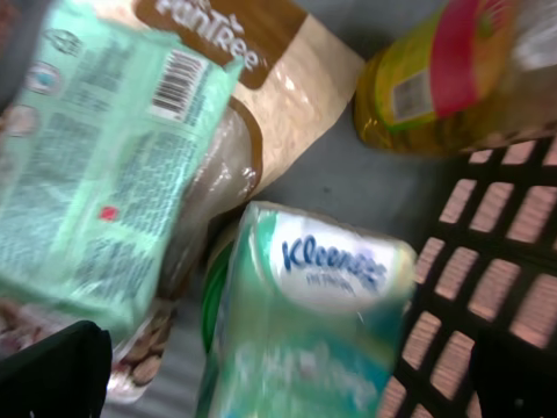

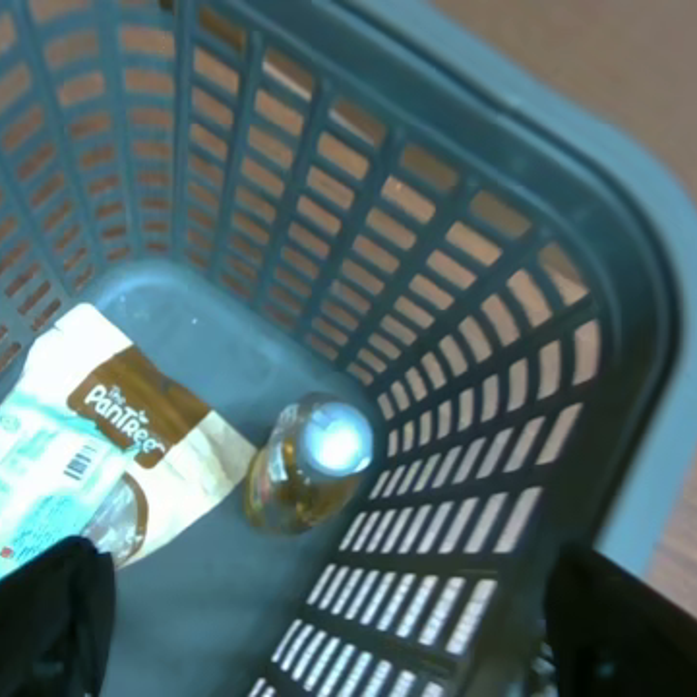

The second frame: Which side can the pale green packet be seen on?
left
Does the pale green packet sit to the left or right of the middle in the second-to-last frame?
left
